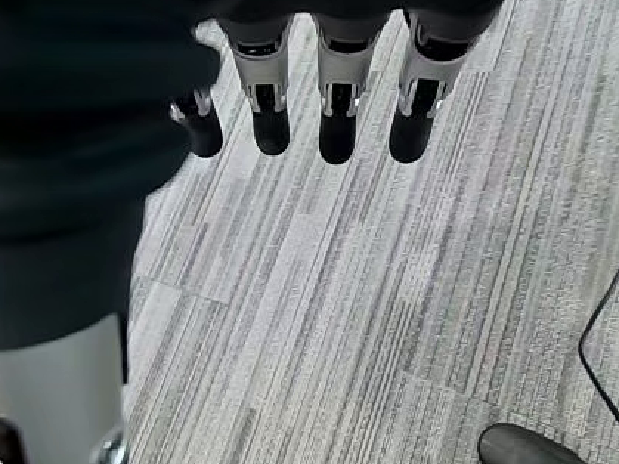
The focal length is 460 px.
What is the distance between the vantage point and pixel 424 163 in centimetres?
65.9

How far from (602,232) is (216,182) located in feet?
1.868

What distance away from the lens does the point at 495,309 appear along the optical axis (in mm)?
563

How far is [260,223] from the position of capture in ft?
2.400

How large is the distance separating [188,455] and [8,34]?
2.313 ft

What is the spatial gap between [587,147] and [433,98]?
0.551 metres

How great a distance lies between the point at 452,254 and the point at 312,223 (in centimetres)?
20.5

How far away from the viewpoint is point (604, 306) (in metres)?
0.532

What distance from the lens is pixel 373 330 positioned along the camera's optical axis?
0.603 metres

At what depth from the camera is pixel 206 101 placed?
158 millimetres

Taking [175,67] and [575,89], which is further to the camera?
[575,89]

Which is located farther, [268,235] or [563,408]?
[268,235]

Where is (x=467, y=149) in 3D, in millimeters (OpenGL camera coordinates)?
(214, 110, -644)

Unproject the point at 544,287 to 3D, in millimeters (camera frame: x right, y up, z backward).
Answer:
(278, -66, -555)

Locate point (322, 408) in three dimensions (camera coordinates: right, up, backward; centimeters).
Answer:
(1.7, -22.9, -59.1)

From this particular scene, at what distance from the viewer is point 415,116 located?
150 millimetres

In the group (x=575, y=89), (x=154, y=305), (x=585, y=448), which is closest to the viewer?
(x=585, y=448)

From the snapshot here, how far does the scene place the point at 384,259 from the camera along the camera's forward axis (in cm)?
63.0

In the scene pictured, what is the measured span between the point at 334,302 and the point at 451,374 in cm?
17.5

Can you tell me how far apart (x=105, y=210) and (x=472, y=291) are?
574mm

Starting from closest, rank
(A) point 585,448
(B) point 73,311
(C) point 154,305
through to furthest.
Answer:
(B) point 73,311 → (A) point 585,448 → (C) point 154,305

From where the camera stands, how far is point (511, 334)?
0.548m

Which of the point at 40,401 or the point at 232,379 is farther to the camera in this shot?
the point at 232,379
